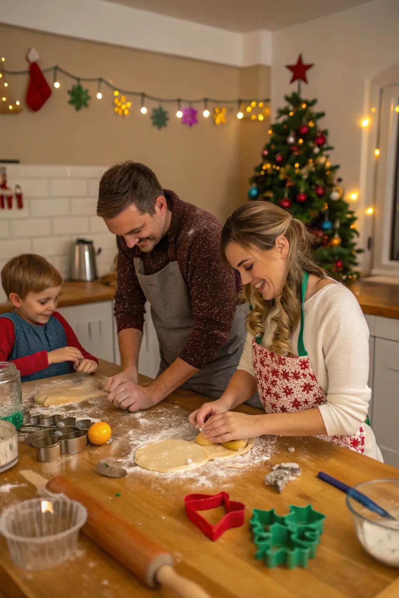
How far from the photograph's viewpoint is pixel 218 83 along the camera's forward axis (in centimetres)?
427

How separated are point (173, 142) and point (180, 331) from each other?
2.46 metres

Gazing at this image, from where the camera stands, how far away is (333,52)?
3789 mm

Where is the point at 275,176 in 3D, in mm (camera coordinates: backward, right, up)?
(-3744, 528, 853)

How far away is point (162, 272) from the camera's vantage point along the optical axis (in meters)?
1.91

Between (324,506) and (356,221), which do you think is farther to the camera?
(356,221)

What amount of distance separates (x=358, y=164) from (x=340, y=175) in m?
0.15

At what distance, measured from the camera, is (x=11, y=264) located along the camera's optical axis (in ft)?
6.93

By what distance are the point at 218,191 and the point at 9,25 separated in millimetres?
1953

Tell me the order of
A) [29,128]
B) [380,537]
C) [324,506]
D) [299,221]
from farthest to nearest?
[29,128] → [299,221] → [324,506] → [380,537]

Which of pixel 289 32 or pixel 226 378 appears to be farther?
pixel 289 32

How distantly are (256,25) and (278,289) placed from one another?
3.31 metres

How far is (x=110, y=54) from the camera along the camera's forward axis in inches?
143

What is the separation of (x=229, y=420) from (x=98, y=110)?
292cm

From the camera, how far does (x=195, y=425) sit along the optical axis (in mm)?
1425

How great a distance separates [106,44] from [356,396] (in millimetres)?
3174

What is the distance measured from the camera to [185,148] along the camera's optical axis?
13.7 feet

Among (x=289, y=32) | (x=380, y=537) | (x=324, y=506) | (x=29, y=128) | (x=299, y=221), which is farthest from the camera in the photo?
(x=289, y=32)

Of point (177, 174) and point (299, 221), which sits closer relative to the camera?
point (299, 221)

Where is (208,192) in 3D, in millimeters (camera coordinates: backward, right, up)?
(-4371, 71, 866)

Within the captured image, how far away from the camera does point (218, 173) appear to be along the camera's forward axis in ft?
14.5

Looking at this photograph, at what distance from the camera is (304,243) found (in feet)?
4.73

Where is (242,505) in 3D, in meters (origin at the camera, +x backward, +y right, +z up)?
(-1.03, 0.08, -0.39)
